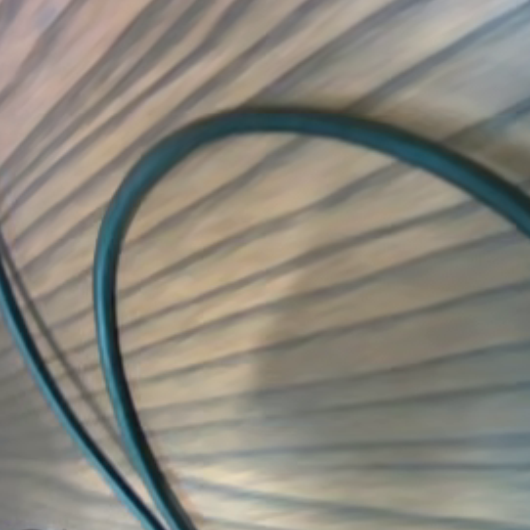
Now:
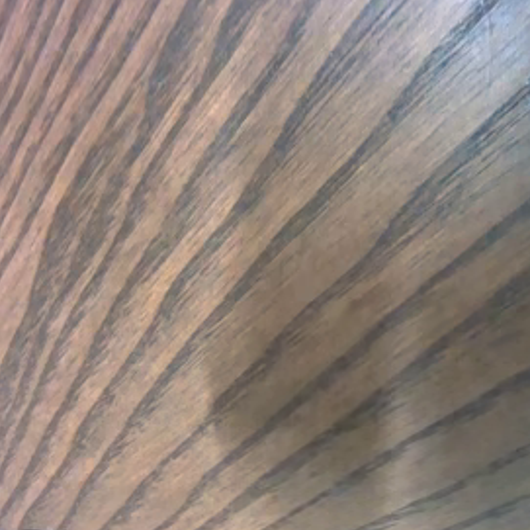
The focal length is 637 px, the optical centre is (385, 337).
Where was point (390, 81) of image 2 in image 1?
out of view
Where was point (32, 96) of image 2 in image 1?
out of view
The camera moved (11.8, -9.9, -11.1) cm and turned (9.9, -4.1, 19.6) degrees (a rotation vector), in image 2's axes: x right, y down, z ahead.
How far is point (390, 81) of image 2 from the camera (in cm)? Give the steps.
In image 1: out of view, so can't triangulate
Depth ≈ 8.5 cm
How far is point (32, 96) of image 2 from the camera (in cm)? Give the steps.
In image 1: out of view, so can't triangulate
Depth ≈ 11.3 cm
